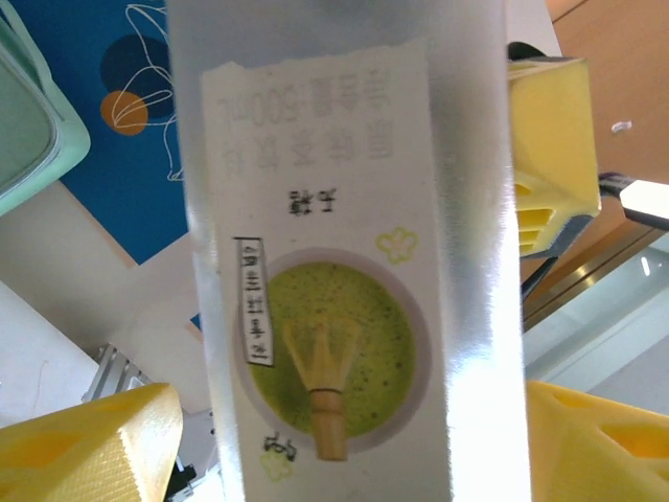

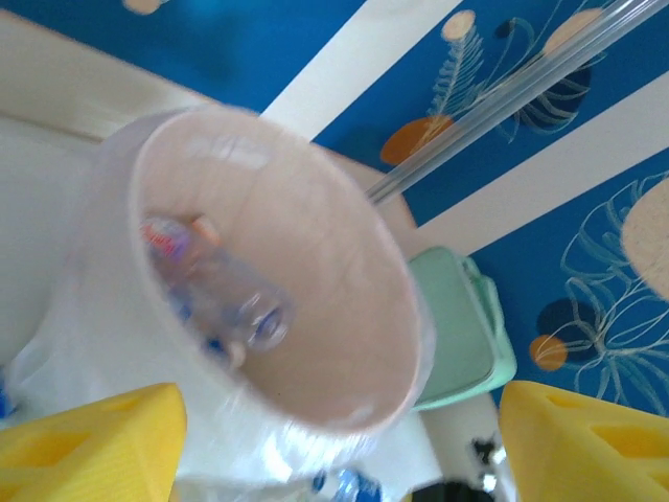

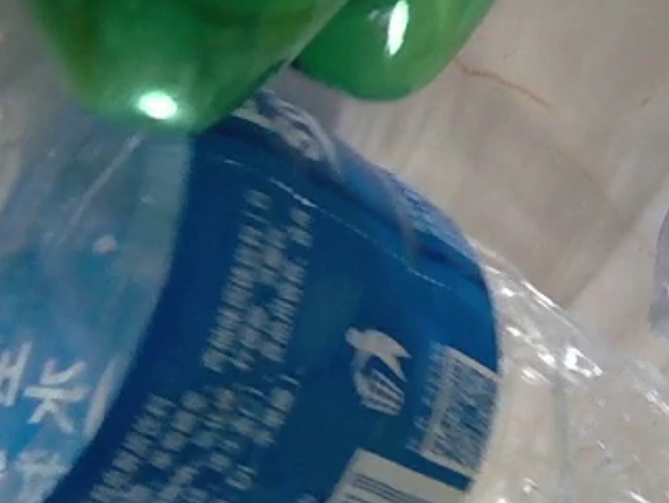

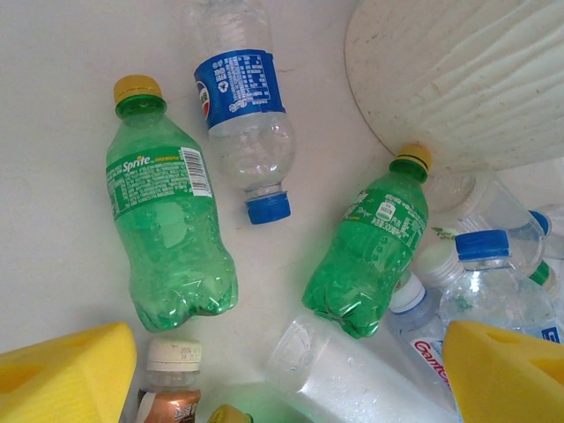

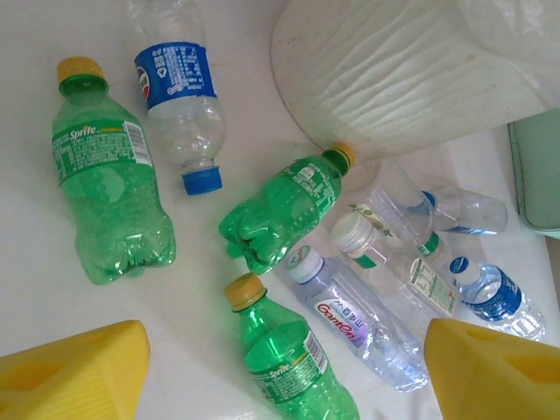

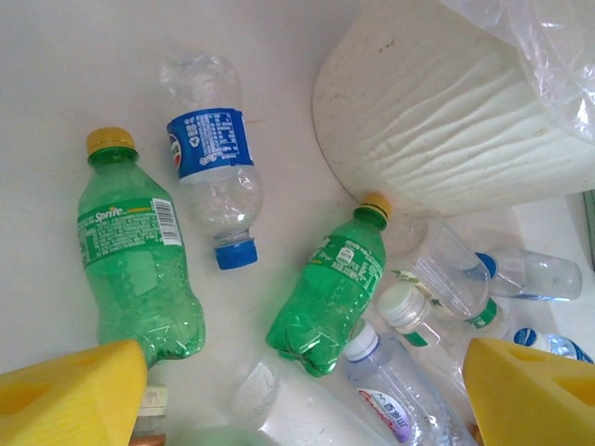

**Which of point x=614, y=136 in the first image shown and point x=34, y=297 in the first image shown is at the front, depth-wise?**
point x=34, y=297 in the first image shown

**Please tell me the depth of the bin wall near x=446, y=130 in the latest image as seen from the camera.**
244 millimeters

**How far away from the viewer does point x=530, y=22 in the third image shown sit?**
127 millimeters

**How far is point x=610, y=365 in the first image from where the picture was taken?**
2141 millimeters

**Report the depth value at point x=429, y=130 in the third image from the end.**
276 millimeters

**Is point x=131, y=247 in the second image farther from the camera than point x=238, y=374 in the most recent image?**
no

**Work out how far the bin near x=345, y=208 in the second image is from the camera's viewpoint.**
412 millimeters

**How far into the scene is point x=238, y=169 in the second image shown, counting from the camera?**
383 millimeters

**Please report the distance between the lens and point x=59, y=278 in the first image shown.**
619 millimeters

